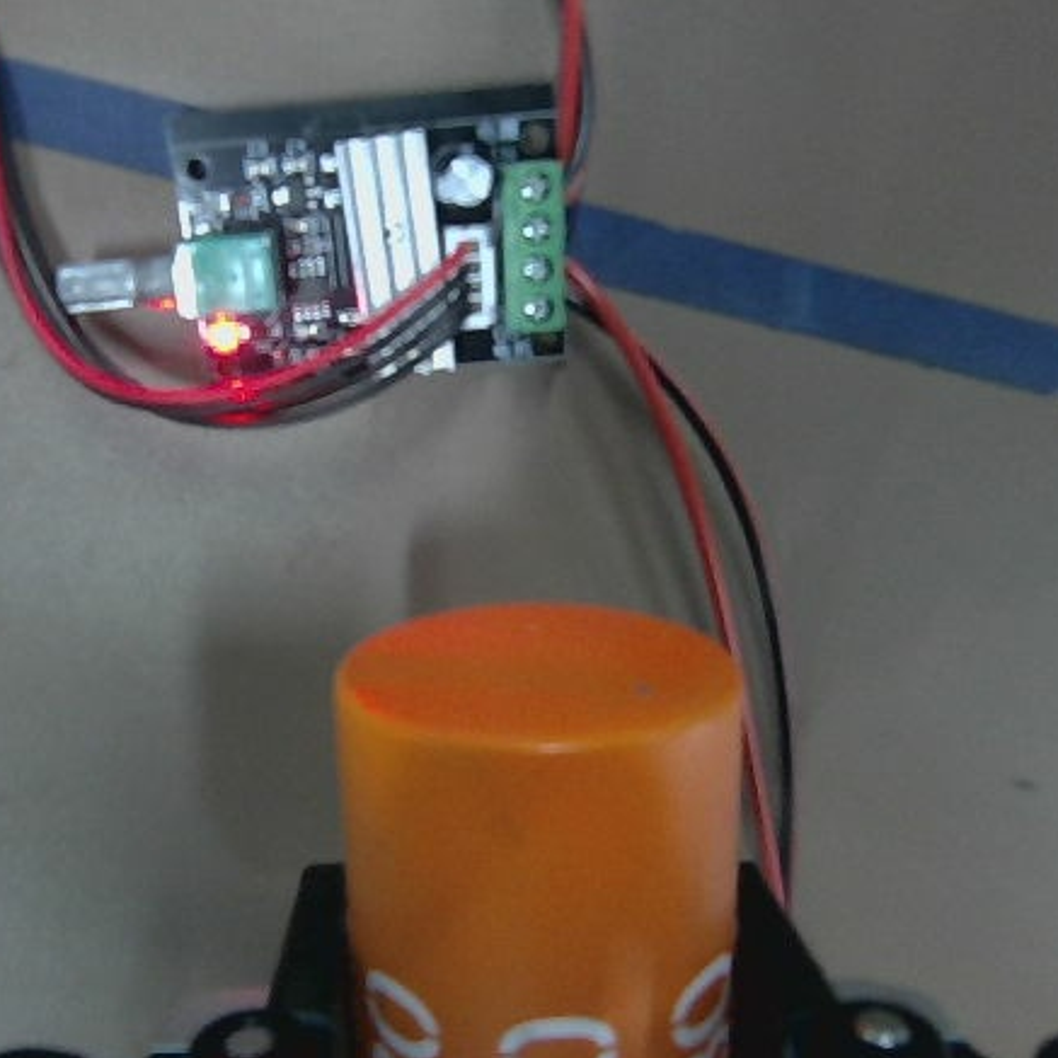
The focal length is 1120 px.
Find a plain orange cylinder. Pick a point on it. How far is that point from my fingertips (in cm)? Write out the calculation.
Where the fingertips would meet: pixel (527, 927), depth ≈ 16.0 cm
Plain orange cylinder: pixel (538, 751), depth ≈ 11.5 cm
Forward = object depth - fingertip depth = 11.5 - 16.0 = -4.5 cm
Right of the fingertips ≈ -0.2 cm
Down from the fingertips ≈ -3.4 cm
Distance = √(forward² + right² + down²) = √((-4.5)² + (-0.2)² + (-3.4)²) = 5.6 cm
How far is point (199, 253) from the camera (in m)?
0.161
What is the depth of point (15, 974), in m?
0.195
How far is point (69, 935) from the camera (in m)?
0.194
